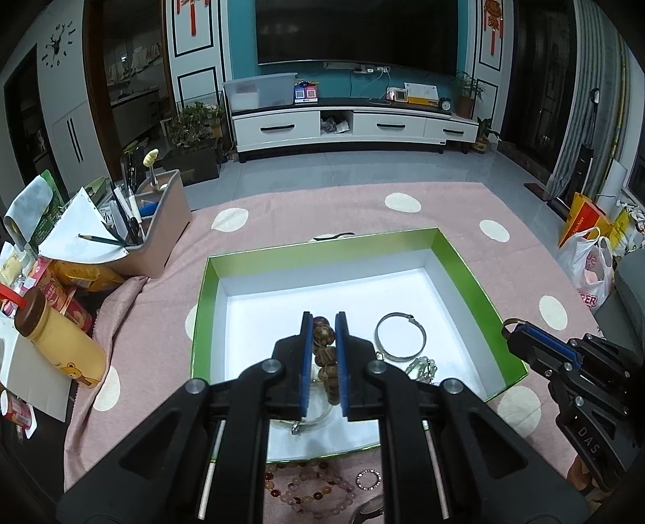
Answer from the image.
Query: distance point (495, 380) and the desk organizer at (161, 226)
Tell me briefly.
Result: Somewhere around 48.2cm.
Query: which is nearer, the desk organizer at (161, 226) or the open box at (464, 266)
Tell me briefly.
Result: I'd say the open box.
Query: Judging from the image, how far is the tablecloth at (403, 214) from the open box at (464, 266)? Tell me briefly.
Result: I'd say 20.6cm.
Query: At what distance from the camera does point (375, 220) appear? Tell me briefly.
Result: Depth: 40.9cm.
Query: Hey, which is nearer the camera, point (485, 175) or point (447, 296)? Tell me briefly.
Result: Point (447, 296) is in front.
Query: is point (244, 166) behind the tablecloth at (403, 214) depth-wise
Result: Yep.
